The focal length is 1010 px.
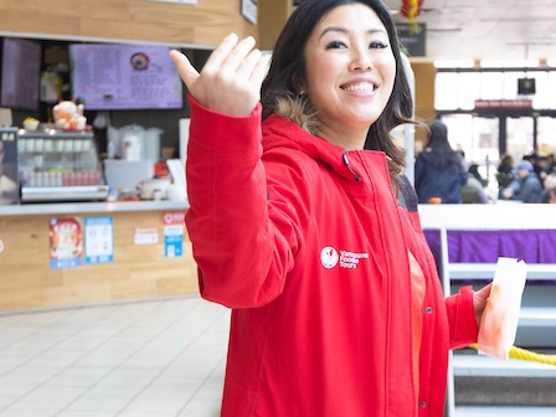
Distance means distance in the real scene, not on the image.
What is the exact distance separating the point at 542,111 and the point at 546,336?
24.8 meters

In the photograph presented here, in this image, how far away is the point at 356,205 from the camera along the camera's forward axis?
1.38m

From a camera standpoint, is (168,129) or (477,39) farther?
(477,39)

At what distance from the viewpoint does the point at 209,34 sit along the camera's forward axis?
980 cm

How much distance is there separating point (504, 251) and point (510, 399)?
0.77 metres

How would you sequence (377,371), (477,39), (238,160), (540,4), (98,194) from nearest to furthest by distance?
(238,160) → (377,371) → (98,194) → (540,4) → (477,39)

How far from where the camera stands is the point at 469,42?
76.3ft

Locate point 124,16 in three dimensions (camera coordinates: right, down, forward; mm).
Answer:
(-1389, -1743, 9304)

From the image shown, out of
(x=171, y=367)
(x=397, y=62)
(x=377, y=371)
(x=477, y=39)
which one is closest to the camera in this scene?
(x=377, y=371)

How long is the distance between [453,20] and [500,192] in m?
6.45

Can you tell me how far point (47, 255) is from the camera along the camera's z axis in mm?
8949

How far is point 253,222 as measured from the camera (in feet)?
3.61

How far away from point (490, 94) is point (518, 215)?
78.0 ft

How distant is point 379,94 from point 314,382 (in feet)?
1.44

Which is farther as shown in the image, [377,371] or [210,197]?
[377,371]

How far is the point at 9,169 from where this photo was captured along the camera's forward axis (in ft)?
28.2

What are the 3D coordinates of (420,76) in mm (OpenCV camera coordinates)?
(3922, -3644, 27723)

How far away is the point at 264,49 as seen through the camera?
446 inches

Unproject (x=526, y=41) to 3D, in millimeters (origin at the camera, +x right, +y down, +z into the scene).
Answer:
(5678, -3809, 22829)

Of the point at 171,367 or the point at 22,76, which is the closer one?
the point at 171,367

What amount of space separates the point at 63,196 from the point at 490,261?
5.11 metres

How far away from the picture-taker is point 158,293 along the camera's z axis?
383 inches

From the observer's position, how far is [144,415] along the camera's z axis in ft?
17.9
